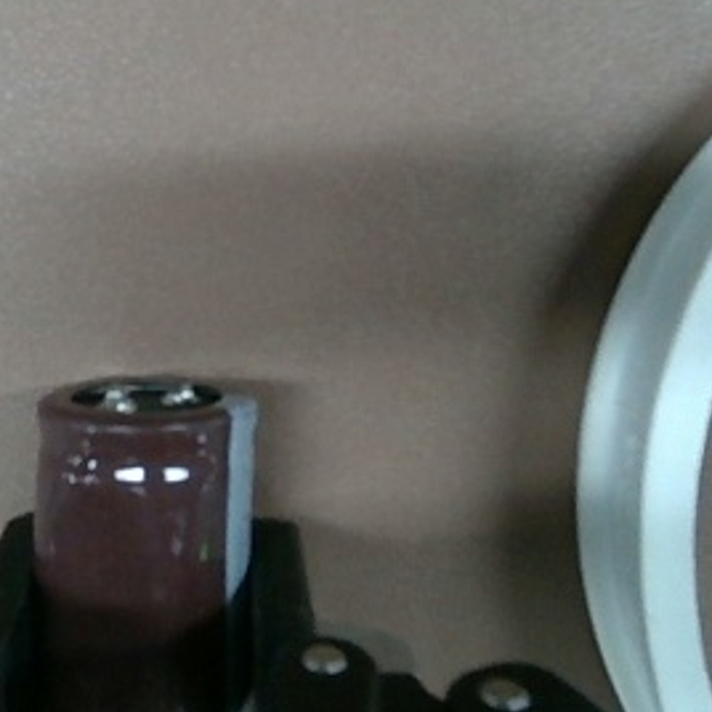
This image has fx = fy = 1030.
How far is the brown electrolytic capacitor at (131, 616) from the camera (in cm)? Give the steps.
True span ≈ 2.6 cm
Edge pixels: (42, 613), (239, 620)
Span in pixels = √((239 - 42)² + (620 - 613)²) = 197 px
Distance from the camera = focal length × true span / span in pixels = 1030 × 2.6 / 197 = 13.6 cm
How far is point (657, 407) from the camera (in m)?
0.132
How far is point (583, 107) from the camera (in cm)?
15.5
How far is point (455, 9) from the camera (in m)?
0.155
